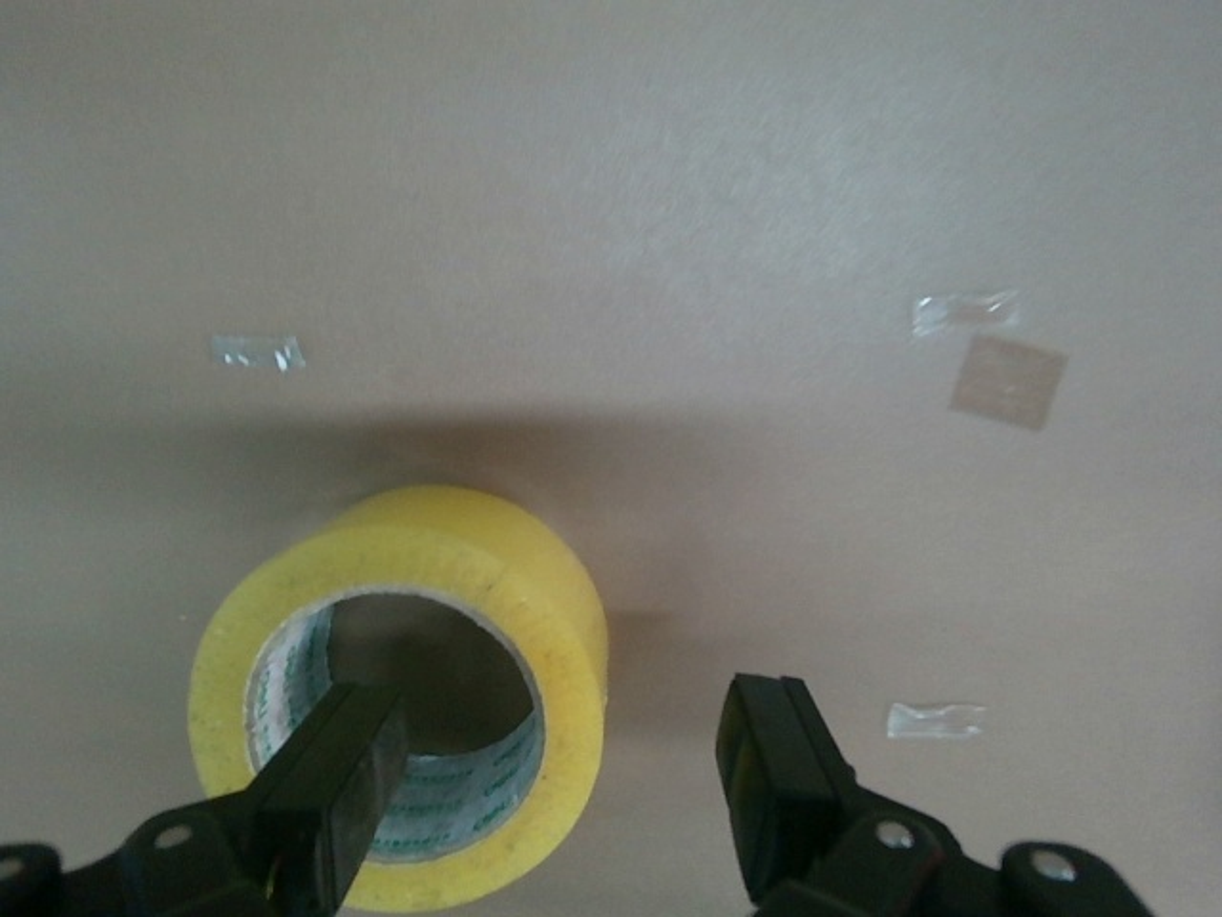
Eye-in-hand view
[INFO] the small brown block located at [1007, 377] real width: 28 mm
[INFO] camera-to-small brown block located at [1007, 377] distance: 218 mm
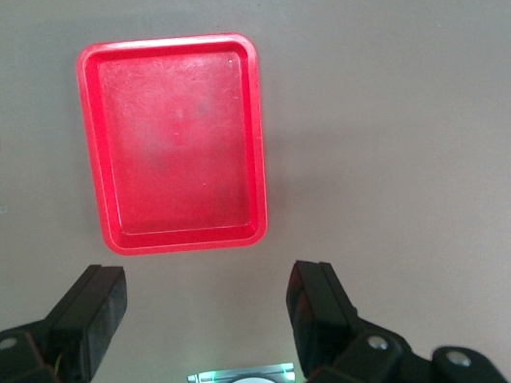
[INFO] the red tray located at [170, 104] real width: 262 mm
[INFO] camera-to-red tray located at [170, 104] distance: 584 mm
